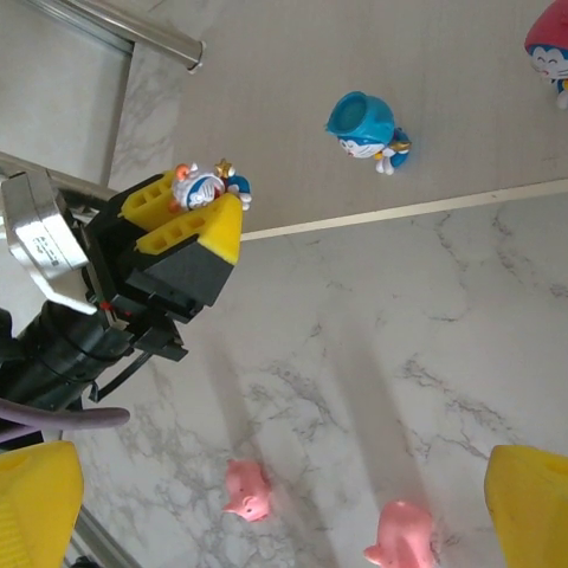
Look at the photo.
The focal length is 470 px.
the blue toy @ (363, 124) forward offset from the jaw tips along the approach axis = 157 mm
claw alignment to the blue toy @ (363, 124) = 36 mm to the right; 51 mm up
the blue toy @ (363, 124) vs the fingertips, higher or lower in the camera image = higher
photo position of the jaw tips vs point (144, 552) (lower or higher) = higher
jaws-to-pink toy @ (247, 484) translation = 28 mm to the left; 215 mm down; 192 mm forward
